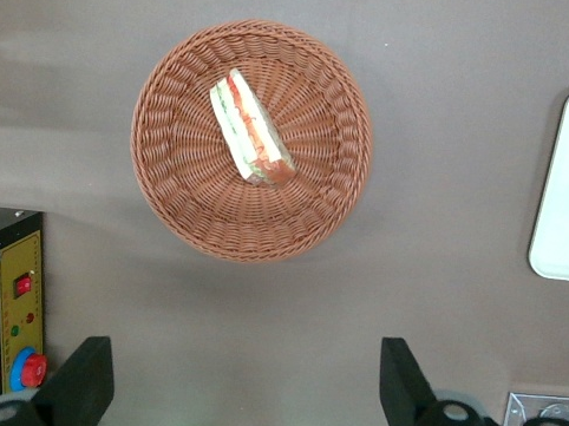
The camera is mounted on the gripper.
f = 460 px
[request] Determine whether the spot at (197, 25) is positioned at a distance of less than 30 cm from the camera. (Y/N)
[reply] N
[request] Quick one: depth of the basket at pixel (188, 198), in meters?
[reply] 0.607 m
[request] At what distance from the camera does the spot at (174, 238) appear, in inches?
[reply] 25.2 in
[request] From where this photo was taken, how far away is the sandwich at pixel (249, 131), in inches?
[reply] 19.7 in
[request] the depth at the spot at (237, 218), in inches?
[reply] 24.3 in
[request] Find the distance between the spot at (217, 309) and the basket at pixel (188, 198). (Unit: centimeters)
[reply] 17.1 cm
